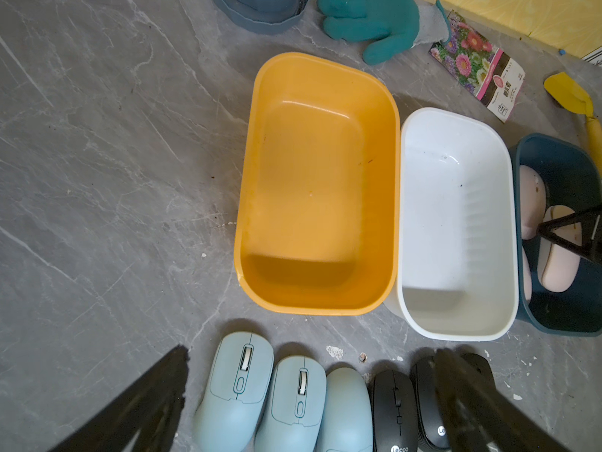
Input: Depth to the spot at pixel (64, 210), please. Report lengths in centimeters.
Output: Approx. 25.0 centimeters
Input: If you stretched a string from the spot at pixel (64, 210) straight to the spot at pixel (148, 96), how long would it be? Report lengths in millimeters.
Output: Approx. 138 millimeters
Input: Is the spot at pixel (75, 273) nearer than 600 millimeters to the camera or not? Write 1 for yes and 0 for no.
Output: 1
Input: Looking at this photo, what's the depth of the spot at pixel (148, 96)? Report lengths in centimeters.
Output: Approx. 28.1 centimeters
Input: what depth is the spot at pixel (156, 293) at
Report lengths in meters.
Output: Approx. 0.261 meters
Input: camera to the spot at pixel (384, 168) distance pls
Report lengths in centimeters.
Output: Approx. 28.8 centimeters
